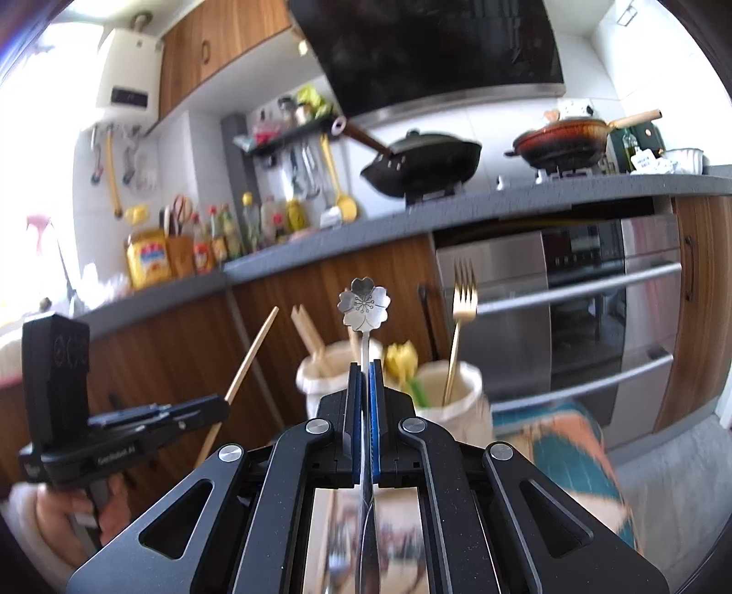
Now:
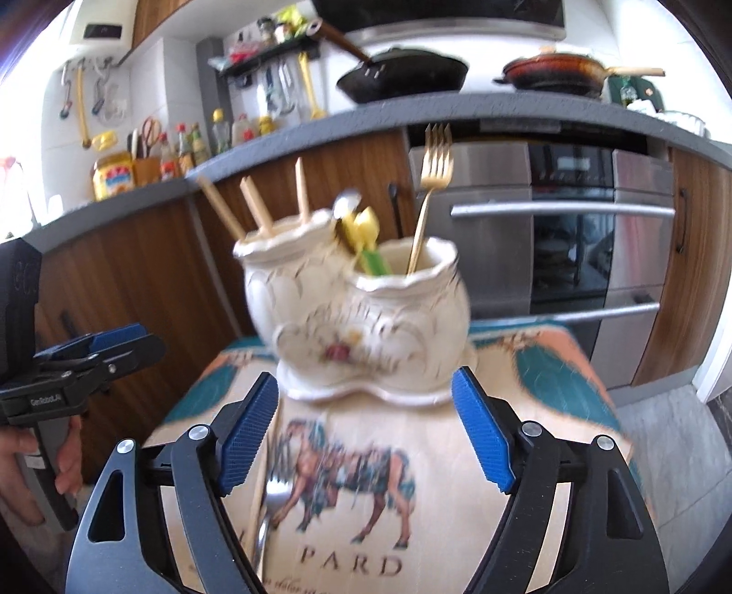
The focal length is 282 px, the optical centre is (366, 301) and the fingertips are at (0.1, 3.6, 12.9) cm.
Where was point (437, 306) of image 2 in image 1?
[469, 428]
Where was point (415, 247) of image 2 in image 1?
[450, 375]
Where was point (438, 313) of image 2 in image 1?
[469, 436]
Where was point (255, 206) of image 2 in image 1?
[307, 334]
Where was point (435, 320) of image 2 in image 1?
[467, 439]
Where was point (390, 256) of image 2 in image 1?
[428, 381]
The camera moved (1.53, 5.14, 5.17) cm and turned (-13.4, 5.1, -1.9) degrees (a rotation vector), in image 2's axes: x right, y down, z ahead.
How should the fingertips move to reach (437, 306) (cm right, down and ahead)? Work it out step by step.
Match in image 1: (469, 428)
Lens distortion: too large to triangulate
Estimated depth ≈ 17.4 cm
Right of the camera = (x - centre x) * depth / focal length = (437 - 366) * 17.4 / 282 = 4.4 cm
Down from the camera = (y - centre y) * depth / focal length = (306 - 301) * 17.4 / 282 = 0.3 cm
From the fingertips = (right, down, depth) - fingertips = (4.4, 0.3, 17.4) - (0.1, 3.6, 12.9) = (4.3, -3.3, 4.5) cm
Between the fingers? no
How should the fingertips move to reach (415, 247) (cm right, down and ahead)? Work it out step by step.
Match in image 1: (450, 375)
Lens distortion: too large to triangulate
Estimated depth ≈ 21.7 cm
Right of the camera ≈ 3.9 cm
Down from the camera ≈ -4.3 cm
From the fingertips = (right, down, depth) - fingertips = (3.9, -4.3, 21.7) - (0.1, 3.6, 12.9) = (3.8, -7.9, 8.8) cm
Between the fingers? no
